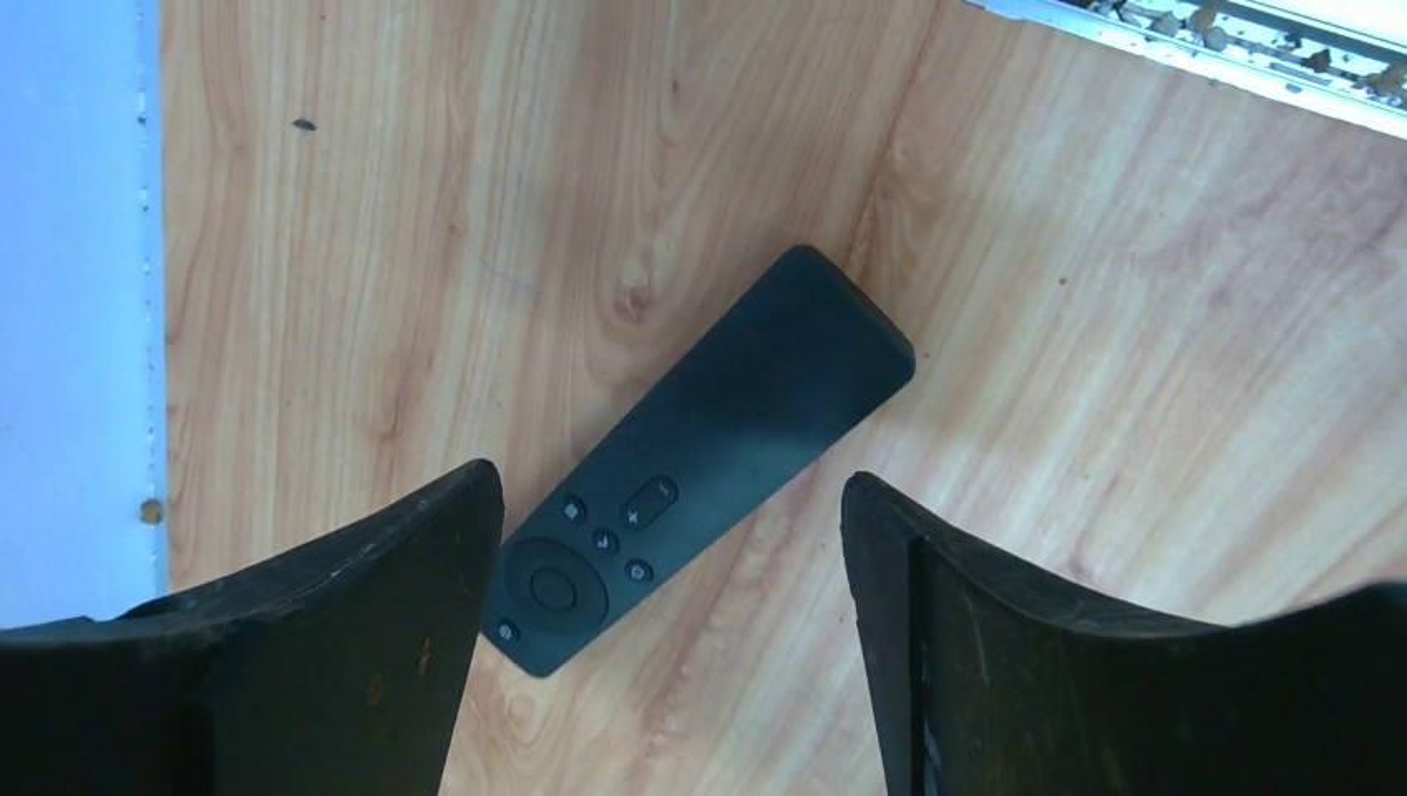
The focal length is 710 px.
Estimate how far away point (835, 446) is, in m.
0.17
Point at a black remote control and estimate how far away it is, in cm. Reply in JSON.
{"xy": [798, 364], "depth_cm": 15.8}
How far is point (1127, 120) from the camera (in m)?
0.13
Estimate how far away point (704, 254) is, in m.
0.17
